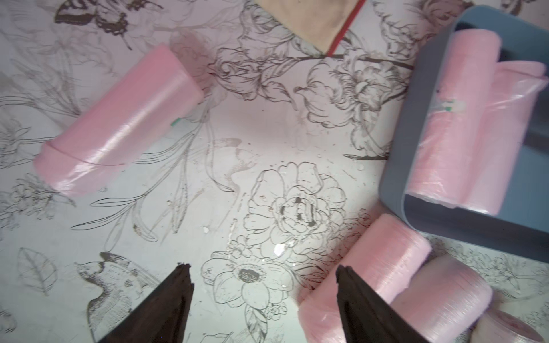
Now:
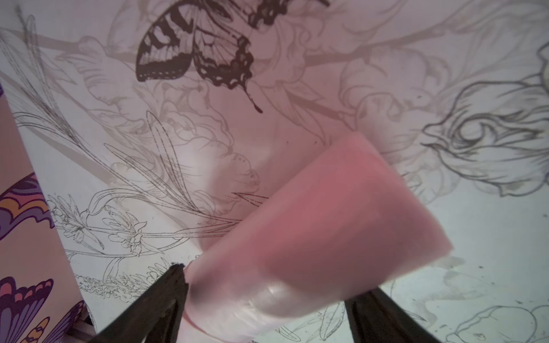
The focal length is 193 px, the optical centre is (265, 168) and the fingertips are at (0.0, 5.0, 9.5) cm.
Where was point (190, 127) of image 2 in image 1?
[85, 54]
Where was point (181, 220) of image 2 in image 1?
[64, 124]
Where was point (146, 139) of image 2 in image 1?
[50, 59]
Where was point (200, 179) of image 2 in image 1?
[87, 90]
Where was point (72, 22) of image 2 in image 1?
out of view
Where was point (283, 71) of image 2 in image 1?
[143, 31]
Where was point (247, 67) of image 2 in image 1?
[124, 26]
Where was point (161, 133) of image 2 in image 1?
[63, 55]
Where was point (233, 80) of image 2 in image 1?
[116, 31]
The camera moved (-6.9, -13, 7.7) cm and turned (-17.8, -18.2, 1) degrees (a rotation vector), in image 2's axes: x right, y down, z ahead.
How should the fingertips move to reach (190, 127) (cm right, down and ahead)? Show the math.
In image 1: (85, 54)
Lens distortion: small, but non-square pixels can throw off triangulation
Depth ≈ 10.3 cm
Right of the camera ≈ -4.0 cm
Down from the camera ≈ -2.0 cm
Offset = (right, down, depth) - fingertips = (-4.0, -2.0, 10.3) - (0.0, 5.0, 9.5) = (-4.0, -7.0, 0.8) cm
Would the fingertips close on that exact spot? no
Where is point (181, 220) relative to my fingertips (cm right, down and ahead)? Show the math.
In image 1: (64, 124)
Lens distortion: small
Corrected for the turn = (64, 124) rotated by (17.8, 18.2, -1) degrees = (148, 76)
Disparity in y = 76 - 220 = -144 px
Pixels from centre = 76 - 168 = -92 px
Depth = (focal length · move down - pixels from centre · move ahead) / disparity = (193 · (-13) - (-92) · 7.7) / (-144) = (-2509 - (-708.4)) / (-144) = -1800.6 / (-144) = 12.5 cm
Right of the camera ≈ -5.5 cm
Down from the camera ≈ 3.2 cm
Offset = (right, down, depth) - fingertips = (-5.5, 3.2, 12.5) - (0.0, 5.0, 9.5) = (-5.5, -1.8, 3.0) cm
Would the fingertips close on that exact spot? no
